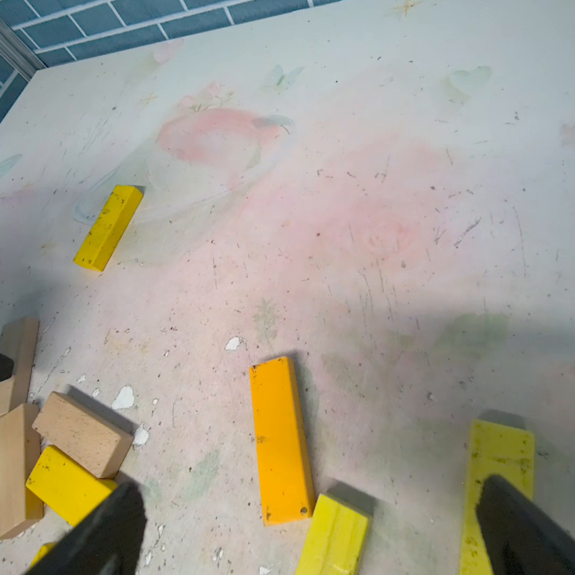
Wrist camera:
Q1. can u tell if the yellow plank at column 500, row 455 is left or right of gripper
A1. The side of the gripper that the yellow plank at column 500, row 455 is on is the right.

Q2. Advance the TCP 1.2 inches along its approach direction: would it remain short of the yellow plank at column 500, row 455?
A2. Yes.

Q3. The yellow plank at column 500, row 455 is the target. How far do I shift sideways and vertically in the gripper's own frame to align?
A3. The in-plane displacement from the gripper axis to the yellow plank at column 500, row 455 amounts to 4.0 inches to the right and 2.7 inches down.

